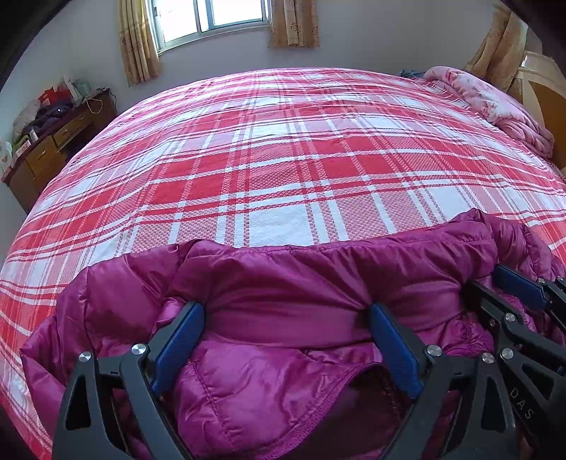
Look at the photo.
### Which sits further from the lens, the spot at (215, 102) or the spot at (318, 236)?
The spot at (215, 102), by depth.

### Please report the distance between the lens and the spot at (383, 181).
Maybe 17.1 cm.

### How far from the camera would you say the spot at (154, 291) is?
The camera is 10.2 cm from the spot at (154, 291).

